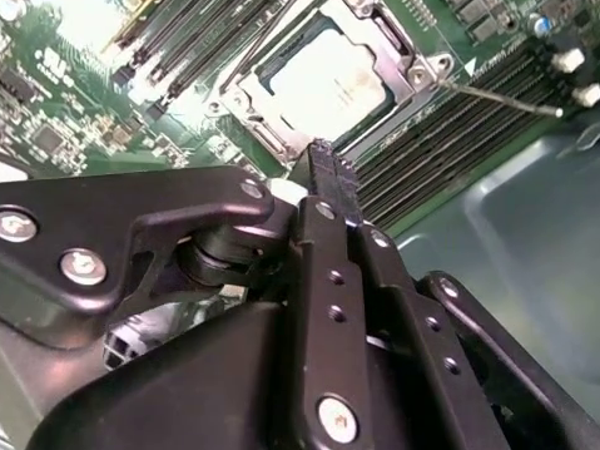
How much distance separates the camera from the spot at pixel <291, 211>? 12.4 centimetres
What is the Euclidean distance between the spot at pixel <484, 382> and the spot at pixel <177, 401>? 6.9 centimetres
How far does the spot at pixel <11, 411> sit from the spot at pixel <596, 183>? 22.4 centimetres
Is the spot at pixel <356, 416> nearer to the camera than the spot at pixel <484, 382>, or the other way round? the spot at pixel <356, 416>
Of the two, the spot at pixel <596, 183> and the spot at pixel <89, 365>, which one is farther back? the spot at pixel <596, 183>
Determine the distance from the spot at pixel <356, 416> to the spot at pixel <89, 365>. 3.7 centimetres
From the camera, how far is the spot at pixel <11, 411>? 6.5 centimetres
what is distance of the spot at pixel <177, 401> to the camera 6.3 centimetres
